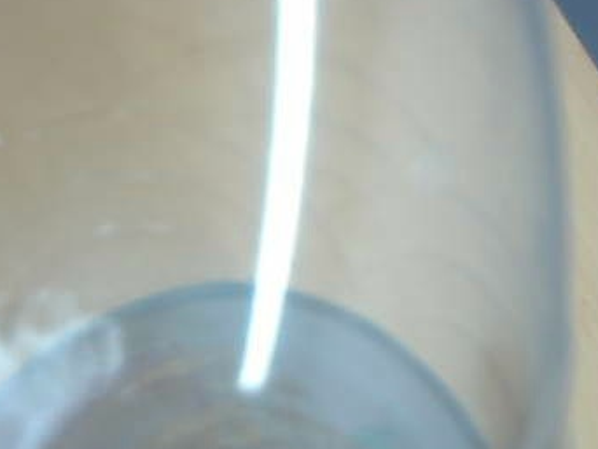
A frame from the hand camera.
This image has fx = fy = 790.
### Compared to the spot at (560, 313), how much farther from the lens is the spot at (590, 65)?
~20.4 cm.

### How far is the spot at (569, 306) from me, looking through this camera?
~40.6 cm.

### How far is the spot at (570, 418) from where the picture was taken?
~35.9 cm.

